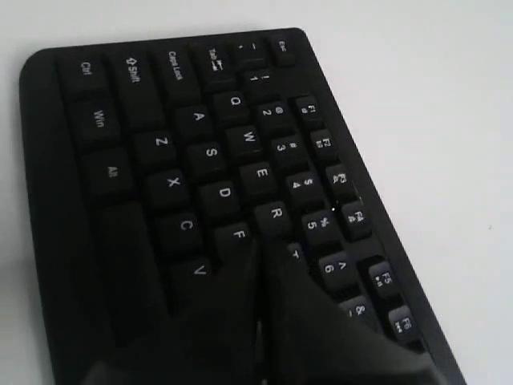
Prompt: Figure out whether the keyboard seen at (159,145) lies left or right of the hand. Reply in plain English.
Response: From what I can see, left.

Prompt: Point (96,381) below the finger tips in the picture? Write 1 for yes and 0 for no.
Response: 1.

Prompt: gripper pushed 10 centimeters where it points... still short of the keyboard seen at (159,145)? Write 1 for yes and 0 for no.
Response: 0

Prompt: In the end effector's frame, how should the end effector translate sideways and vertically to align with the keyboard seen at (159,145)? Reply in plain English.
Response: It's 4.1 centimeters to the left and 2.8 centimeters up.

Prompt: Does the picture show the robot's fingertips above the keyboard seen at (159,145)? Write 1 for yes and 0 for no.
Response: 0.

